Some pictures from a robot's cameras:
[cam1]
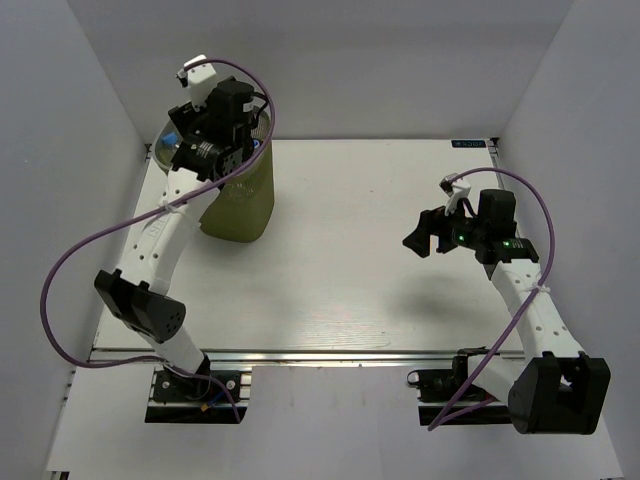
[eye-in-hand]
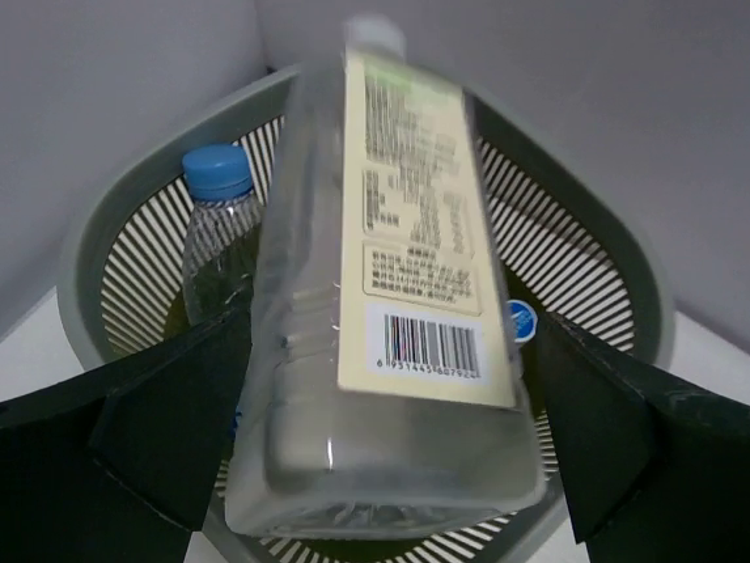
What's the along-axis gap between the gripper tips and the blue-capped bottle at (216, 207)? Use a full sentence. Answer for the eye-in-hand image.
Ignoring sideways offset, the blue-capped bottle at (216, 207) is ahead of the fingertips along the gripper's pointing direction by 11 centimeters.
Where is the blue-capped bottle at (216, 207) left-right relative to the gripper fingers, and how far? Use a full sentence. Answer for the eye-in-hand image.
Compared with the fingertips, the blue-capped bottle at (216, 207) sits off to the side by 9 centimeters left.
